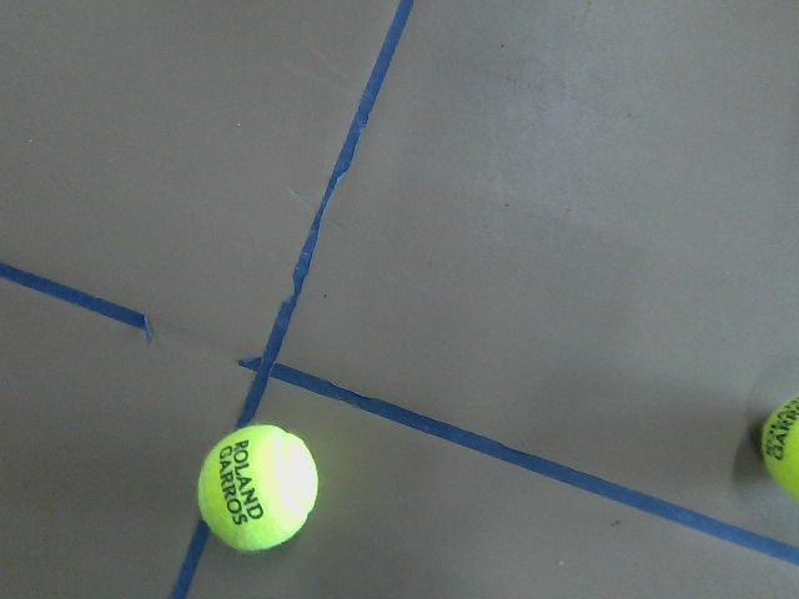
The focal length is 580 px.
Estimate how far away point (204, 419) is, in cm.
38.4
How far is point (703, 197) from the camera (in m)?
0.387
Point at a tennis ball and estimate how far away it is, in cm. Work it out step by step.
Pixel: (256, 486)
Opposite edges: (205, 461), (307, 512)
Size in pixels = √((307 − 205)² + (512 − 461)²) = 114 px
Real size ≈ 6.4 cm
Depth = focal length × real size ÷ size in pixels = 580 × 6.4 ÷ 114 = 32.6 cm
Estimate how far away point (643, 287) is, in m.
0.381
